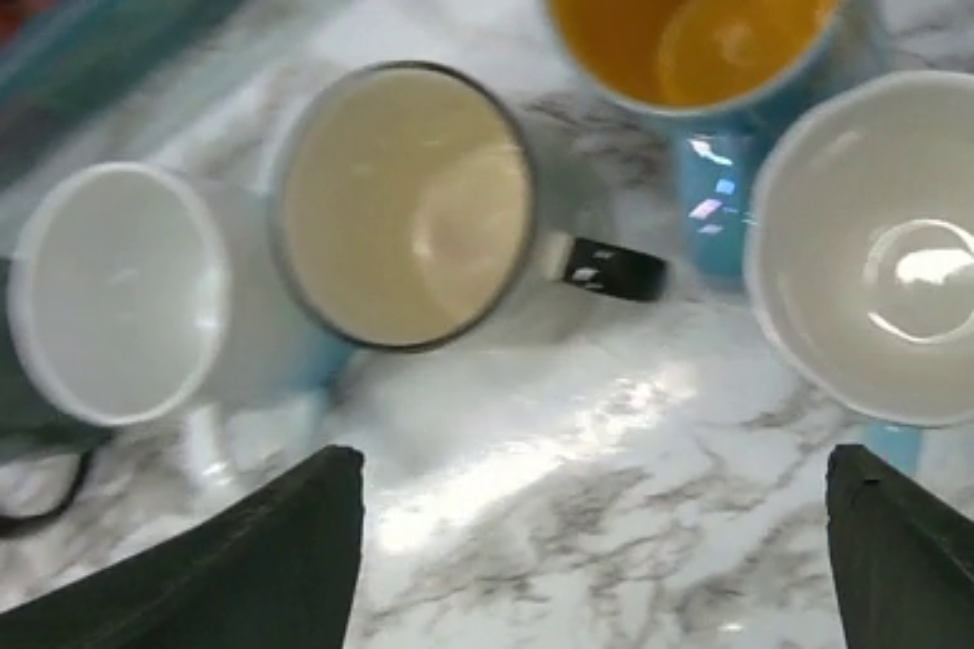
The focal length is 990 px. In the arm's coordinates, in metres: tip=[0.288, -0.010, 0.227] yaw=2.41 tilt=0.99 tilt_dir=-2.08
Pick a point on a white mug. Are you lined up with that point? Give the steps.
White mug: at (152, 306)
Going straight down, the gripper lands at: (806, 440)
Gap right in the picture ≈ -0.246 m
Gap up in the picture ≈ 0.054 m
Picture right, in the arm's axes = (cos(yaw), sin(yaw)) = (cos(2.41), sin(2.41)) = (-0.744, 0.668)
Picture up, in the arm's axes = (-sin(yaw), cos(yaw)) = (-0.668, -0.744)
Move = gap right · picture right + gap up · picture up = -0.246 · (-0.744, 0.668) + 0.054 · (-0.668, -0.744) = (0.147, -0.205) m
New position = tip + move = (0.288, -0.010) + (0.147, -0.205) = (0.435, -0.215) m
Distance to move = √(0.147² + (-0.205)²) = 0.252 m
Lined up (within 0.02 m)? 0.252 ≥ 0.02, so no
